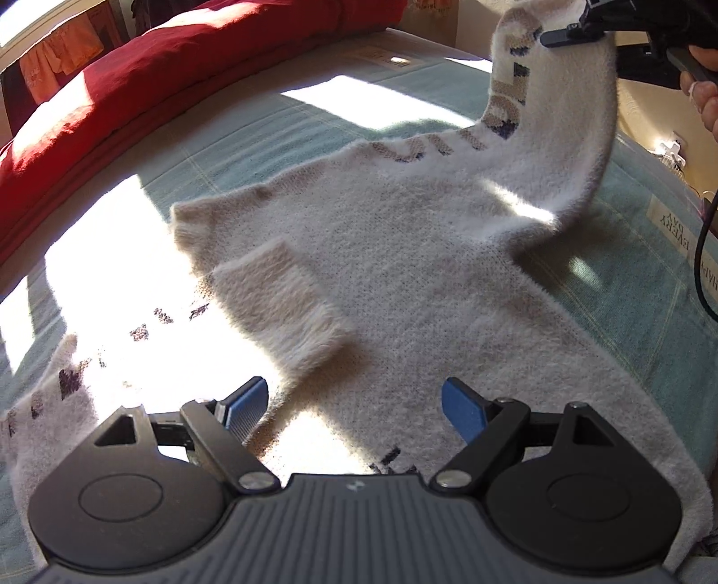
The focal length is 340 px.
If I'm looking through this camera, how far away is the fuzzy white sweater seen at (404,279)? I'd estimate 8.9in.
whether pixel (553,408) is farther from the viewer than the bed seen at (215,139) No
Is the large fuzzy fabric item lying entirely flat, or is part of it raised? Part of it is raised at the upper right, while the rest lies spread out.
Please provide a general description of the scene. A pale, fuzzy textile with dark markings is spread over a blue-green checked cover, with a long red fabric bundle behind it. A black device, with a person's hand beside it, is at the upper right, where the textile is lifted. A black gripper with two blue-tipped jaws occupies the foreground, and sunlight falls across the surface.
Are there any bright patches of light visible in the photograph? Yes, there are several.
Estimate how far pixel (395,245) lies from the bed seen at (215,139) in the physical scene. I'd say 12.2in.
